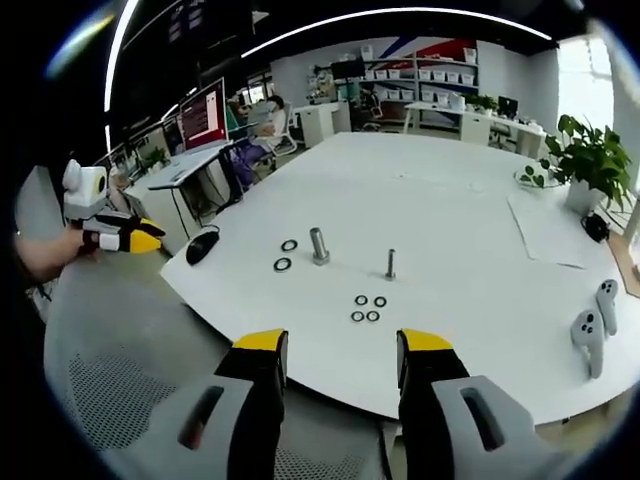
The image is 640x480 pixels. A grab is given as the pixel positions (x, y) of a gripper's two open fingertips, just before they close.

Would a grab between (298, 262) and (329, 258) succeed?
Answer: No

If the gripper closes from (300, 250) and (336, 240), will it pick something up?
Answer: Yes

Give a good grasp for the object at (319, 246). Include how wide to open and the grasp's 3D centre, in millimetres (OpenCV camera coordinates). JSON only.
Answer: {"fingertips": [[303, 249], [332, 239]], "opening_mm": 52, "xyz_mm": [-28, 9, 363]}

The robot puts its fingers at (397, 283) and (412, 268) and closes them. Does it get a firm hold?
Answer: No

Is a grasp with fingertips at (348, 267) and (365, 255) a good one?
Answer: No

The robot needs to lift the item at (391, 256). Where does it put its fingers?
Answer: [[376, 266], [404, 263]]

